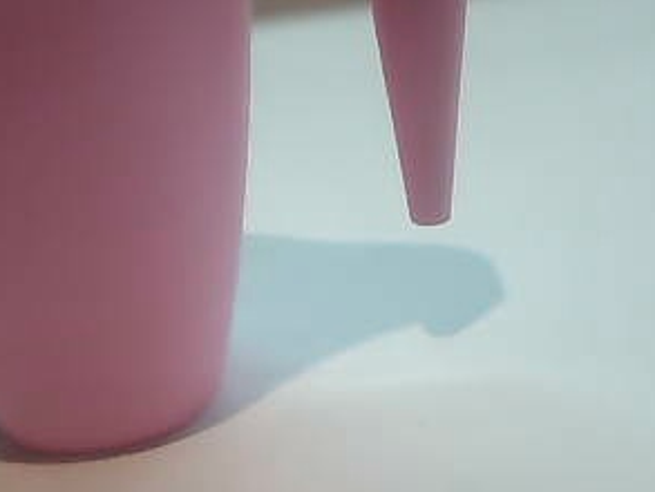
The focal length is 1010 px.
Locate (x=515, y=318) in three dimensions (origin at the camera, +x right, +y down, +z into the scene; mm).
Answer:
(66, 26, 361)

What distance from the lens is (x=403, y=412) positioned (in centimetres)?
32.5

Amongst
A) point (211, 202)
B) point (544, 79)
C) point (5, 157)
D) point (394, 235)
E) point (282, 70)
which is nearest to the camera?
point (5, 157)

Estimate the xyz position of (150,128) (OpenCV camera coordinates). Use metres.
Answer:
(-0.043, -0.028, 0.246)

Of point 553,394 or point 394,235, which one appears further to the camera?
point 394,235

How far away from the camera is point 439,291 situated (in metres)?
0.381

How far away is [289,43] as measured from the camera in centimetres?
63.3

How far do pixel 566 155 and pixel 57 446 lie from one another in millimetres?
259

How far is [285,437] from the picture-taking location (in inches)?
12.66

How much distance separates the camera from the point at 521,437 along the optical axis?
0.309 m

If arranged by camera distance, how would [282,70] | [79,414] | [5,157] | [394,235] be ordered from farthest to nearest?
[282,70] > [394,235] > [79,414] > [5,157]

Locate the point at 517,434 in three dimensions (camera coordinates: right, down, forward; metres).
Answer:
(0.057, 0.057, 0.310)

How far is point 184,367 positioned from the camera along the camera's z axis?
308mm

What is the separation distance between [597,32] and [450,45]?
0.314 m

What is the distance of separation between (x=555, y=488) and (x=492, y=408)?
1.53 inches

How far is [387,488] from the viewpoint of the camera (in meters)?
0.297

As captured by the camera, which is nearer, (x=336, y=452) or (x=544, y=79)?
(x=336, y=452)

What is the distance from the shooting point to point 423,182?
1.027 ft

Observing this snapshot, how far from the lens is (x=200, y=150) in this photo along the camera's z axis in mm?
261

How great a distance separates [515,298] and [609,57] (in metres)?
0.222

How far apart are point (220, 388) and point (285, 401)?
0.081ft

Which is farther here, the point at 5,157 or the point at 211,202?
the point at 211,202

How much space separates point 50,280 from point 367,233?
0.188 m
